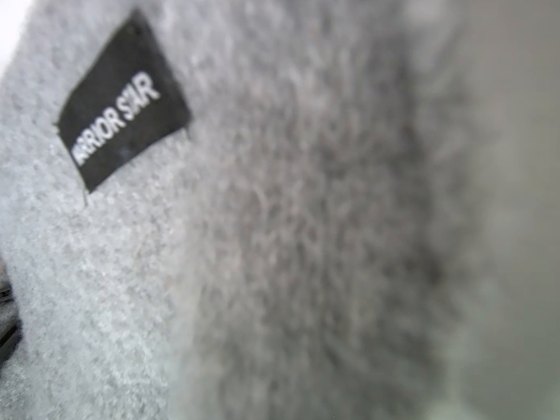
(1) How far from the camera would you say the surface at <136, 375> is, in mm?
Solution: 103 millimetres
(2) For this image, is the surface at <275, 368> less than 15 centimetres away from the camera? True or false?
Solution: true
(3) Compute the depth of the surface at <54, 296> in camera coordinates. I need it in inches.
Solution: 4.9 inches
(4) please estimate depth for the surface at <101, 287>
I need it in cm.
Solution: 10.0 centimetres
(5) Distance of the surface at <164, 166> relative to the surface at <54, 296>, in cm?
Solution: 11.3 centimetres
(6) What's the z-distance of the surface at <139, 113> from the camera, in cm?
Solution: 7.0 centimetres
